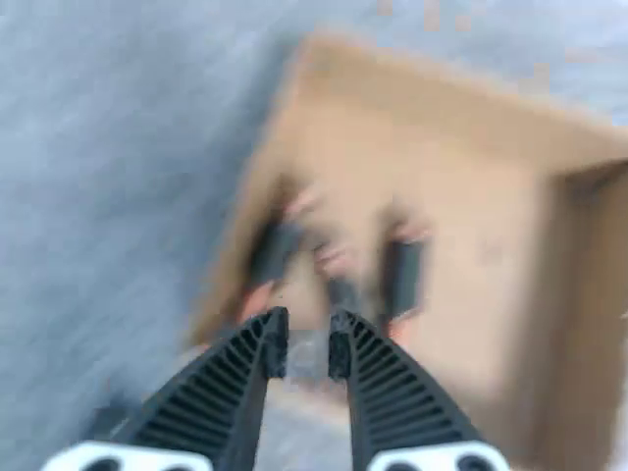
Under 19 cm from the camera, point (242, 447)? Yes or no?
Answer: yes
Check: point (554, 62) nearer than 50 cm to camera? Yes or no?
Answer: yes
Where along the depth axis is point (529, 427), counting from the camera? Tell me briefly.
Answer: Around 20.0 cm.
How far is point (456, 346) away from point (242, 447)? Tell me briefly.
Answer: 14.0 cm
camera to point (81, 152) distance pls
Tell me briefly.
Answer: It's roughly 22.0 cm from the lens.
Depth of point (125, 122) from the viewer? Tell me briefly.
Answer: 22.5 cm from the camera.
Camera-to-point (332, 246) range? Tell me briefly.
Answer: Close to 21.2 cm.
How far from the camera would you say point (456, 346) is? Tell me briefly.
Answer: I'd say 20.5 cm.
